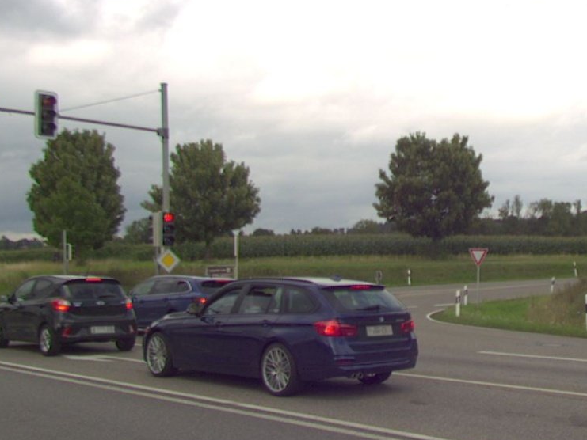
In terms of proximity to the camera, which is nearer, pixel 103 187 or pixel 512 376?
pixel 512 376

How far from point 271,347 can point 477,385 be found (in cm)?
282

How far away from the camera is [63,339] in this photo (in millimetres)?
14965

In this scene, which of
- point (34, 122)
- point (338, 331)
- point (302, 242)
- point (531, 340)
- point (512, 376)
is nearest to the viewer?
point (338, 331)

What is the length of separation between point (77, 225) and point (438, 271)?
25081mm

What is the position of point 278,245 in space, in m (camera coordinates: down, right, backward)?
(2.31, -1.21, -73.97)

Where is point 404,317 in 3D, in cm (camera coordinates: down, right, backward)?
(118, 139, -973)

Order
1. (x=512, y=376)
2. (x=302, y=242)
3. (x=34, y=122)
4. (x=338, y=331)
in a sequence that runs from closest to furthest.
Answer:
1. (x=338, y=331)
2. (x=512, y=376)
3. (x=34, y=122)
4. (x=302, y=242)

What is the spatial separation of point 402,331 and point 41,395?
4.62 metres

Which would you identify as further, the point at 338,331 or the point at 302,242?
the point at 302,242

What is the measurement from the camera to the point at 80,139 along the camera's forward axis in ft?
257

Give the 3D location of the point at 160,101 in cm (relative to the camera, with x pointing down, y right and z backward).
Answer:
(-373, -423, -2707)

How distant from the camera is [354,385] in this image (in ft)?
34.7

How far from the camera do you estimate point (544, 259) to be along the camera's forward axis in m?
66.2

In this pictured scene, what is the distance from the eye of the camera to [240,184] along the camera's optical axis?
6220cm

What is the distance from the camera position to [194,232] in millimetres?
60774

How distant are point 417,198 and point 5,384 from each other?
58.6 m

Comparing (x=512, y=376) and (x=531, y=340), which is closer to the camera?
(x=512, y=376)

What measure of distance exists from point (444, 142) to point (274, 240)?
21616 millimetres

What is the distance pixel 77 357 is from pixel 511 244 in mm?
66175

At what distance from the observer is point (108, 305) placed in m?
15.6

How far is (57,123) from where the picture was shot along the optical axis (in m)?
24.8

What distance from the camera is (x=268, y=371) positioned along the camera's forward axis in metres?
9.82
